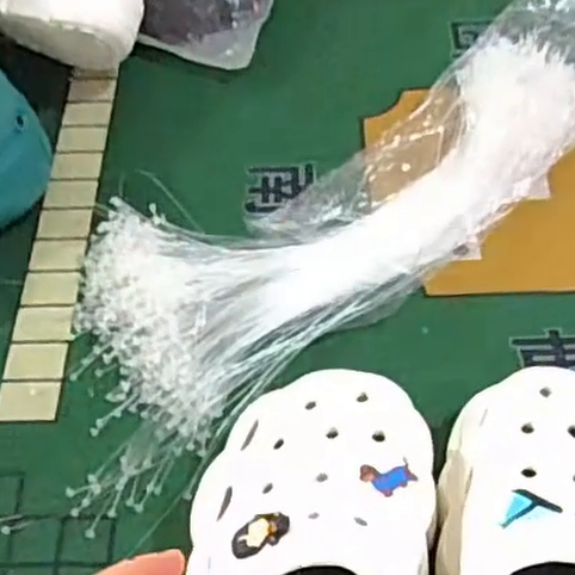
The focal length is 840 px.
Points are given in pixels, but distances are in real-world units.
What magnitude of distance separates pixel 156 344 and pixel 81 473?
9.2cm

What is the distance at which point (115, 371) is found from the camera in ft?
1.704

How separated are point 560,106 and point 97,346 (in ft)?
1.249

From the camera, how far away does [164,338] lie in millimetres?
520

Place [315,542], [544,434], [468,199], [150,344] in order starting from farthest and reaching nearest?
[468,199] > [150,344] > [544,434] > [315,542]

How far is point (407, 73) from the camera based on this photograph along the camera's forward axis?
71.1cm

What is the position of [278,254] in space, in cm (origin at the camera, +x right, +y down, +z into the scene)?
(-0.6, -2.1, 55.7)

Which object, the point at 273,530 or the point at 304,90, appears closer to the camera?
the point at 273,530

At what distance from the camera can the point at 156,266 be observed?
545 millimetres

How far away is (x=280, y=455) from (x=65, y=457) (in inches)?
6.08

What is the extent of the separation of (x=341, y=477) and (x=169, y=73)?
43.2 centimetres

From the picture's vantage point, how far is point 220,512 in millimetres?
400

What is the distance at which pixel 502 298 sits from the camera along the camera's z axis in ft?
1.835

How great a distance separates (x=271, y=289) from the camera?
0.538 meters

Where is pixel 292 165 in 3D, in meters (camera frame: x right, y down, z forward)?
(0.004, -0.091, 0.649)

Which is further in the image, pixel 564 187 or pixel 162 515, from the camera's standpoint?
pixel 564 187

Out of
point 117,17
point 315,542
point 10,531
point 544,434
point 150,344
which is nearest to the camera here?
point 315,542

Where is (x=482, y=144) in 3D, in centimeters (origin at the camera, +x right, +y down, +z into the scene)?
(13.8, -9.9, 61.2)

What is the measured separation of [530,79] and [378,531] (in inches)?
16.52

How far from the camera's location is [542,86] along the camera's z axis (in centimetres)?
65.2

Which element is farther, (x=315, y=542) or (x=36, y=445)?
(x=36, y=445)

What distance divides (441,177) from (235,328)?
0.188 metres

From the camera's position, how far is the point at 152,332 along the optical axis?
523 millimetres
